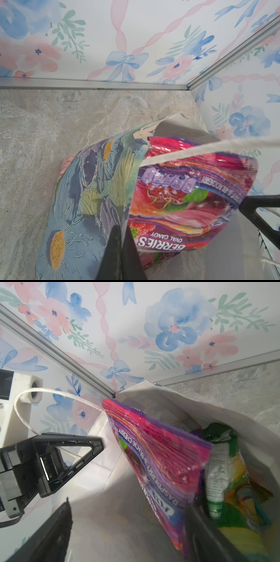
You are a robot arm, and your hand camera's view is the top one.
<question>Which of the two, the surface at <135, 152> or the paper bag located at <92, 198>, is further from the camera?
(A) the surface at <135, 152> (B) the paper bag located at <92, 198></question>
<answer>B</answer>
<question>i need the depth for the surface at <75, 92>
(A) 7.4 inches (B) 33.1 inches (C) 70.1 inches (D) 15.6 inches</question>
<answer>D</answer>
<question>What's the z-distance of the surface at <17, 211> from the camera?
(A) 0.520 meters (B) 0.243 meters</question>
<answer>B</answer>
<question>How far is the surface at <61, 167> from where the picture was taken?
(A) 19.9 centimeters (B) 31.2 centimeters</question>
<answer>B</answer>
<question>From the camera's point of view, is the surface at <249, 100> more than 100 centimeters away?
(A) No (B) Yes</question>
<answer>A</answer>
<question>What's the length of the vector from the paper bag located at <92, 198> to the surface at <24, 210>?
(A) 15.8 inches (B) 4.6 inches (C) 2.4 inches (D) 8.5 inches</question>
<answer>D</answer>
